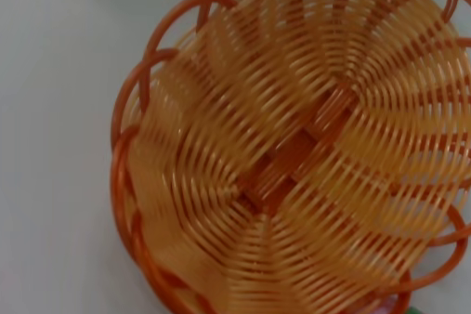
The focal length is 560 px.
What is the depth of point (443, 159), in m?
0.23
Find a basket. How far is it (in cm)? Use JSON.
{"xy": [295, 147], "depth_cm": 22.4}
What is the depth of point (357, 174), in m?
0.23
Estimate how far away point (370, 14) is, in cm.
24.6
